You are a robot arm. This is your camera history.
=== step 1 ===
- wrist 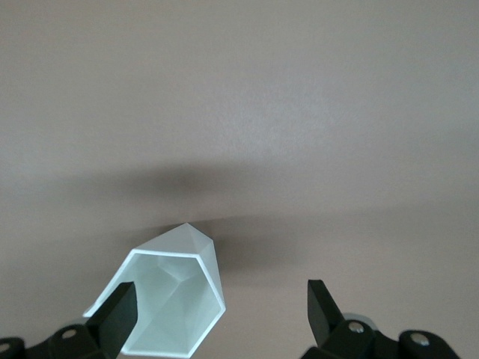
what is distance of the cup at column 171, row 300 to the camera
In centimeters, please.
24.7
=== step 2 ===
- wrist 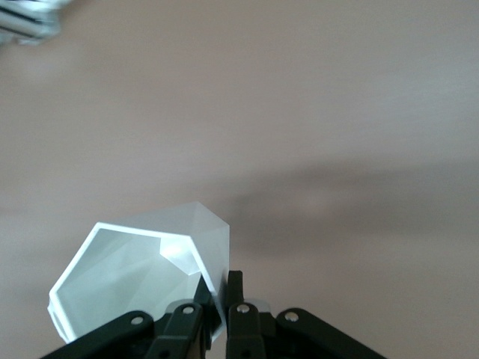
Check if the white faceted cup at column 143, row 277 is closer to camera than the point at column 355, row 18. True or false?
True
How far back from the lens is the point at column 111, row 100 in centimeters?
44.3
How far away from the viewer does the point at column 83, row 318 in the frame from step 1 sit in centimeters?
26.5
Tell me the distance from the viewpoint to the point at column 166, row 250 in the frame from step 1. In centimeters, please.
19.2
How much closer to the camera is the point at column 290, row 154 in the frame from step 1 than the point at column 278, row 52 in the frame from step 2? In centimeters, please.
5.0
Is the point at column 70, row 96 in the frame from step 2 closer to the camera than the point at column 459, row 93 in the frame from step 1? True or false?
False
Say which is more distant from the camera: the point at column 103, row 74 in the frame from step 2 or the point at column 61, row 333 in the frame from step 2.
point at column 103, row 74 in the frame from step 2
